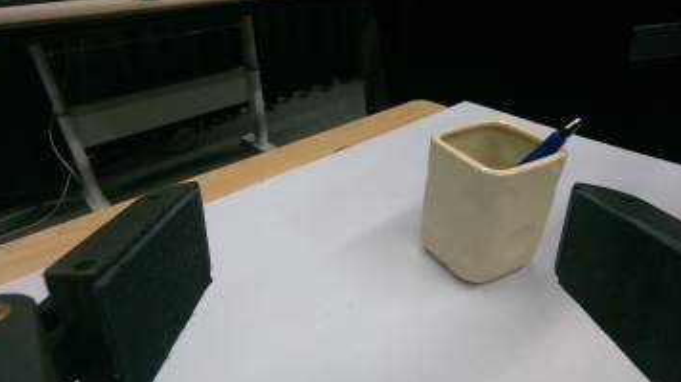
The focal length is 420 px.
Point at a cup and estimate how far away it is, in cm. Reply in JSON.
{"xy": [486, 195], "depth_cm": 28.8}
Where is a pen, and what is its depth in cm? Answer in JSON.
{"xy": [555, 140], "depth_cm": 30.6}
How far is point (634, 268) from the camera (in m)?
0.080
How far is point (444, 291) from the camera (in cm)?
33.8
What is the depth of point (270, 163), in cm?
56.3
